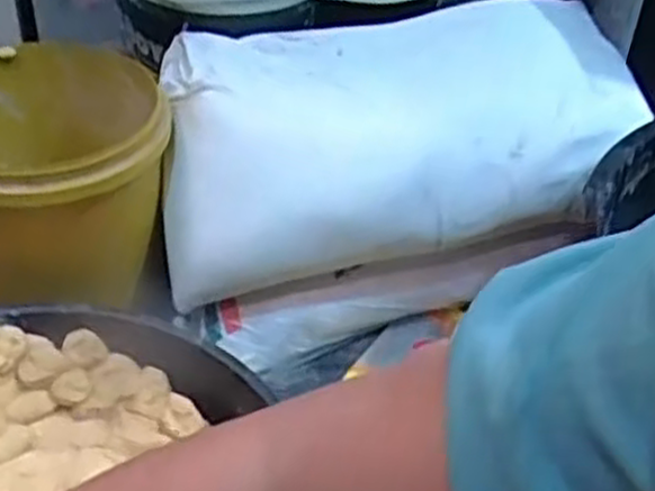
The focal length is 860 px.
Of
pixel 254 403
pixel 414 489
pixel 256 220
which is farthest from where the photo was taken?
pixel 256 220

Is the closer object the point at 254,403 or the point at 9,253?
the point at 254,403

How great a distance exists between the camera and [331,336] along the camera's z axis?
1.129 metres

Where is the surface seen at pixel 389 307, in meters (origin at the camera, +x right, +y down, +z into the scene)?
(0.081, 0.080, 1.110)

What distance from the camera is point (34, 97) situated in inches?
44.59

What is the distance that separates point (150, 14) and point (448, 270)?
0.550 m

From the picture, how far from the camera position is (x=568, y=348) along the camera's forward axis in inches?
10.32

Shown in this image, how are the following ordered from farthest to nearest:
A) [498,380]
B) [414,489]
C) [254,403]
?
[254,403] → [414,489] → [498,380]

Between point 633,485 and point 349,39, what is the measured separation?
942 millimetres

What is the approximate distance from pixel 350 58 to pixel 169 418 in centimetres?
50.5

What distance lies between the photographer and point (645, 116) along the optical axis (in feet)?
3.287

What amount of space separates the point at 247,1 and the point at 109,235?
1.155ft

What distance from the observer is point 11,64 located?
111.0 centimetres

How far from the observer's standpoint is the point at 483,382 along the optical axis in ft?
0.902

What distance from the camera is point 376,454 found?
310mm

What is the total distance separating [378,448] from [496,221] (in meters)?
0.737

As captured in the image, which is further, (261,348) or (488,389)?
(261,348)

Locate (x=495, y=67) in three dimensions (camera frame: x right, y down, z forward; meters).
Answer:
(0.205, -0.217, 1.054)

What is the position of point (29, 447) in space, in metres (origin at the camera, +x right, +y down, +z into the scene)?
(-0.305, 0.207, 0.880)

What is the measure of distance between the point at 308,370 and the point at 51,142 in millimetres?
467

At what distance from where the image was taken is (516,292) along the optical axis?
300 mm

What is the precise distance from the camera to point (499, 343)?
0.925ft
